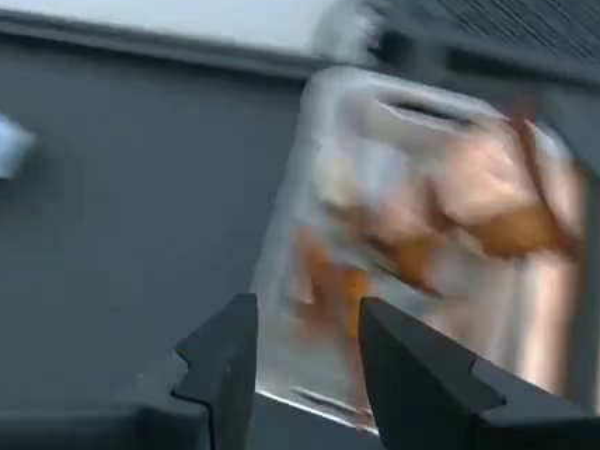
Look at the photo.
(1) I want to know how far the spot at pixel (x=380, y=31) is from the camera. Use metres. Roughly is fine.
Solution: 0.37
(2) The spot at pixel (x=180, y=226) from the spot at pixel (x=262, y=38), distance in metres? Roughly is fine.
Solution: 0.17
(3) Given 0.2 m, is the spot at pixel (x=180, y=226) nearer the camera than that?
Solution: no
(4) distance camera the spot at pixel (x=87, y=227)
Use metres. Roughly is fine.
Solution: 0.34
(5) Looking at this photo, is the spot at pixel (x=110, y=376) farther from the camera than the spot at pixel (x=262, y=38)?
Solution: no
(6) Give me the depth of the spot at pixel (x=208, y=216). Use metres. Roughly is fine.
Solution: 0.34
